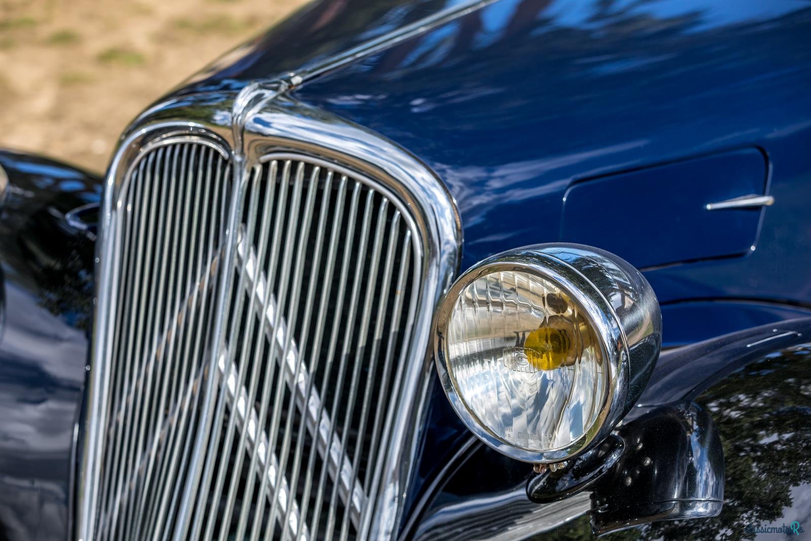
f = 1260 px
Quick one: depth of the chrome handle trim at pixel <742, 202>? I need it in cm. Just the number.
156.8
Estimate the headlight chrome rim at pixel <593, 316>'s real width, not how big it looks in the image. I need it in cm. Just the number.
21.2
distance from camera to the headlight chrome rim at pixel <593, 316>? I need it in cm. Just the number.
124.3
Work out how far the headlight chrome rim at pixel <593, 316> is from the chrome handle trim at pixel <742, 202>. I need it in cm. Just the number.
42.1
